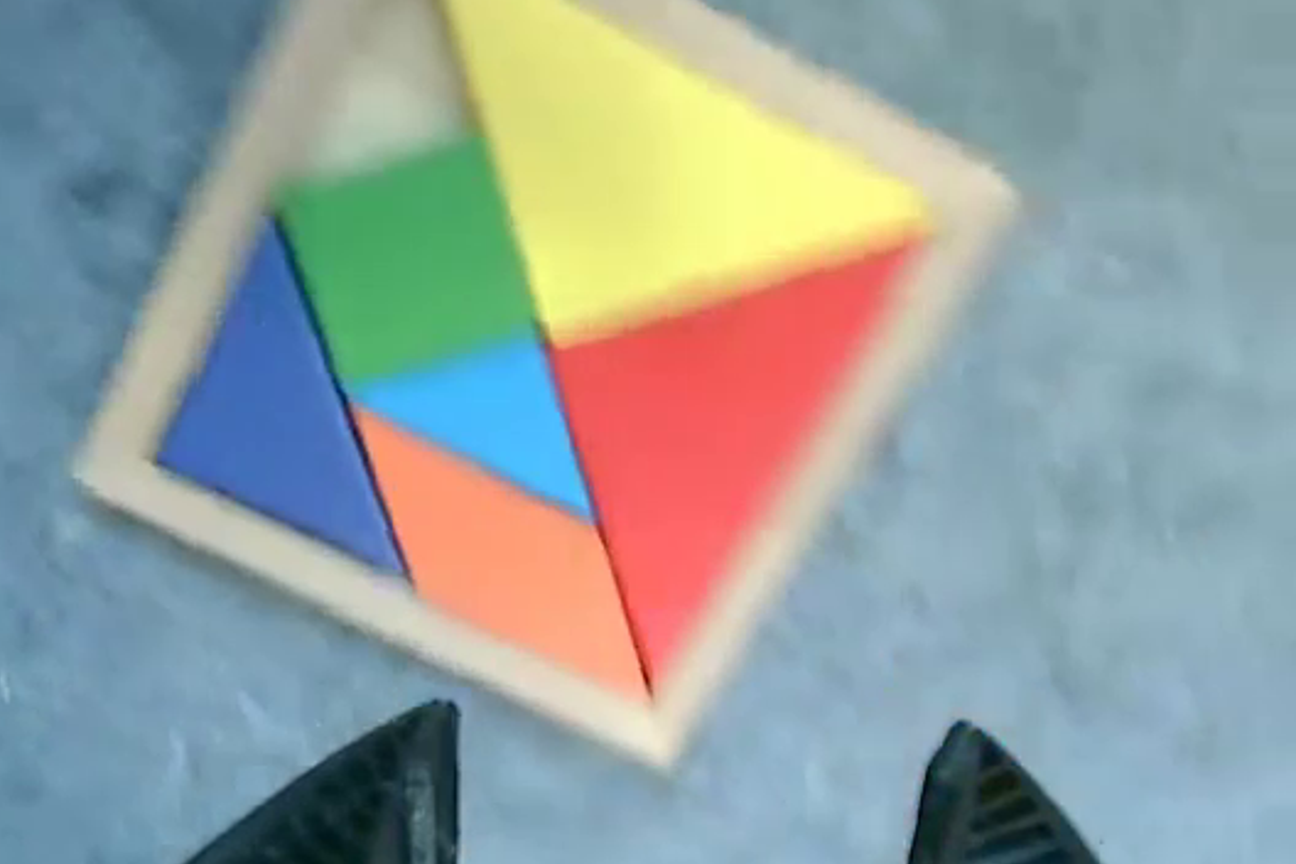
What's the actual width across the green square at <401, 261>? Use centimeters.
3.5 cm
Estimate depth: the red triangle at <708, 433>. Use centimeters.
19.1 cm
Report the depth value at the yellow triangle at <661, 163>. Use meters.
0.181 m
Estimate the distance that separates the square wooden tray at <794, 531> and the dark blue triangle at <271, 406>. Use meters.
0.094 m
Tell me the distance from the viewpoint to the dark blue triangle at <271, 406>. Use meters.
0.190 m
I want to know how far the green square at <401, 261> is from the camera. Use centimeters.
18.4 cm
